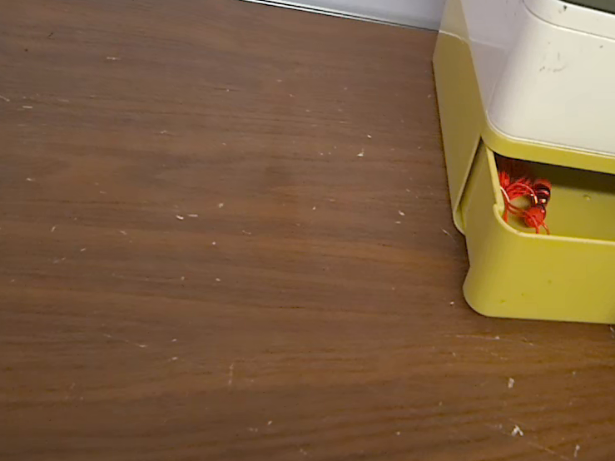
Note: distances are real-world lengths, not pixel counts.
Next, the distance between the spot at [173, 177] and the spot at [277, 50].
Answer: 147 mm
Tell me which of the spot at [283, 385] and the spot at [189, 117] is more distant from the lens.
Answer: the spot at [189, 117]
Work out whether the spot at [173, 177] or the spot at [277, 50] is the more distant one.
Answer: the spot at [277, 50]
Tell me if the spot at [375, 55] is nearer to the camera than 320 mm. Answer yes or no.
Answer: no
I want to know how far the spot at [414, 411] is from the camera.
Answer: 257 mm
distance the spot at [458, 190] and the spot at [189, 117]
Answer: 171 mm
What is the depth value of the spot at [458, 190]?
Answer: 325 mm
